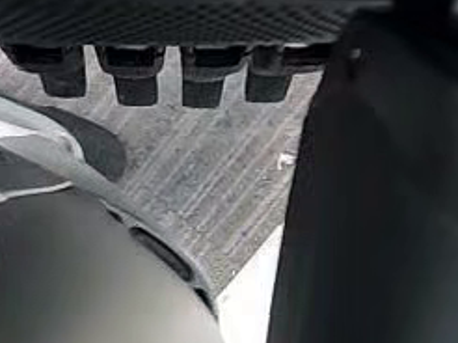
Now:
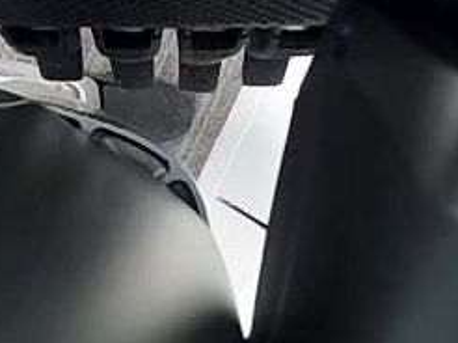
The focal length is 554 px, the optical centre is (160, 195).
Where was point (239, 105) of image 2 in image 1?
hidden
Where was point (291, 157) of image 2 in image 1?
on the gripper
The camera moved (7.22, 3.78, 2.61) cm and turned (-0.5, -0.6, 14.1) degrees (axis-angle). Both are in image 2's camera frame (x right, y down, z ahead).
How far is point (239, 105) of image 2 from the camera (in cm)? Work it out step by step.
Same point in image 1: hidden, so can't triangulate
Estimated depth ≈ 65.7 cm
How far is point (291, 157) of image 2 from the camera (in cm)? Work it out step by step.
Same point in image 1: it moves with the camera, so can't triangulate
Estimated depth ≈ 7.1 cm
